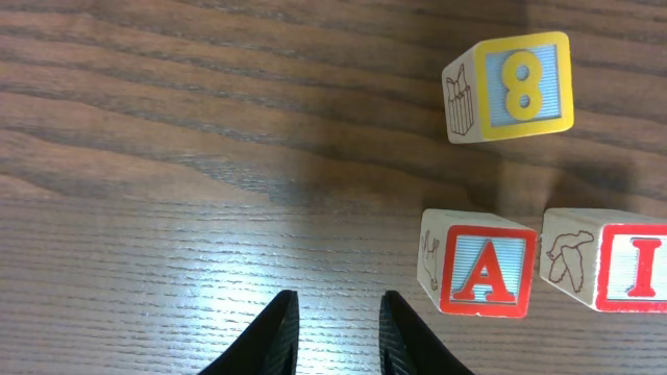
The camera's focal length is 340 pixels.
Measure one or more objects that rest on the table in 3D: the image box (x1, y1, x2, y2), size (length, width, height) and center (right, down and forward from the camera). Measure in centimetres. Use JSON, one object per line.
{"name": "yellow number block", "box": [442, 32, 573, 144], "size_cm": [3.1, 3.0, 3.1], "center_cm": [5.7, -3.2, 11.7]}
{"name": "red letter block", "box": [418, 209, 537, 318], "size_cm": [3.1, 3.1, 3.0], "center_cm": [4.8, 2.4, 12.2]}

